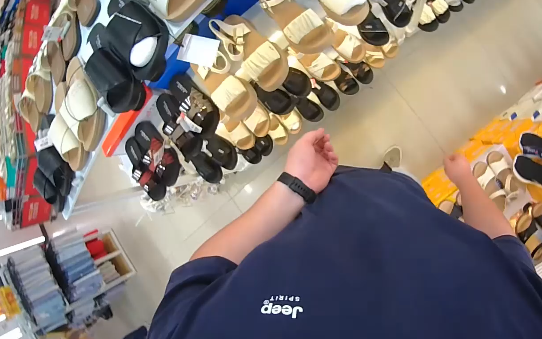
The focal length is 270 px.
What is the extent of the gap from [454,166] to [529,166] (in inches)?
22.58

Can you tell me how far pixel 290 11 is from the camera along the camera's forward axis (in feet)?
2.00

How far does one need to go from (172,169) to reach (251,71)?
37.7 centimetres

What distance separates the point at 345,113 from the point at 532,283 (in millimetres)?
1508

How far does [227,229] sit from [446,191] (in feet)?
3.42

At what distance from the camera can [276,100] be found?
983 mm

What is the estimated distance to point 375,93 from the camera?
1496 millimetres

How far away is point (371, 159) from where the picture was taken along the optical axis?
61.62 inches

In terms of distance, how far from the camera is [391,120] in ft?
4.87

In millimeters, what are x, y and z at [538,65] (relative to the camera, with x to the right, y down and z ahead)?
(1680, -696, 1018)

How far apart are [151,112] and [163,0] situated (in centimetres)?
56.2

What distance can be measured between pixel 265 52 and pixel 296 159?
313 mm

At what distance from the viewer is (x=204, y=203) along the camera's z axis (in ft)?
6.66

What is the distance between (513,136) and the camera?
2.782 feet

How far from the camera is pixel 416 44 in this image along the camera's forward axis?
1304mm

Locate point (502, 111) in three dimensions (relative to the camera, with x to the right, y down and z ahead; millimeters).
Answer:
(1357, -350, 1172)

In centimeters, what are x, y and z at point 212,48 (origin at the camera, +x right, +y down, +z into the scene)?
(-10.1, -18.9, 40.4)

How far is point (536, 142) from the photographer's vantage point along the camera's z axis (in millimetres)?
668
